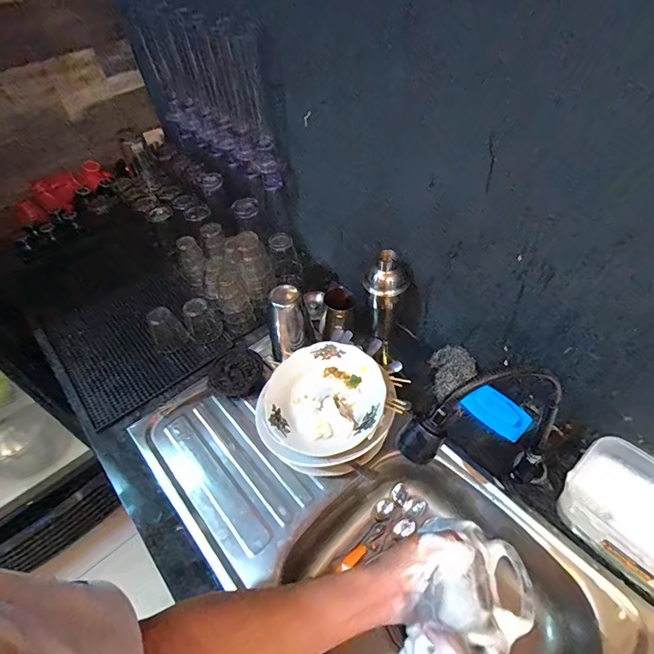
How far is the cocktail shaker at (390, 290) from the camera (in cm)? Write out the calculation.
Endpoints: (403, 263), (373, 336)
True size ~ 15.2 cm
Size in the image = sqrt((403 - 373)**2 + (336 - 263)**2) = 79 px
Focal length ~ 400 px
Depth = focal length * true size / size in the image = 400 * 15.2 / 79 = 77.0 cm
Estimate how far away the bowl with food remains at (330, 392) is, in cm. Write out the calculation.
Endpoints: (259, 399), (386, 399)
True size ~ 19.6 cm
Size in the image = 386 - 259 = 127 px
Depth = focal length * true size / size in the image = 400 * 19.6 / 127 = 61.7 cm
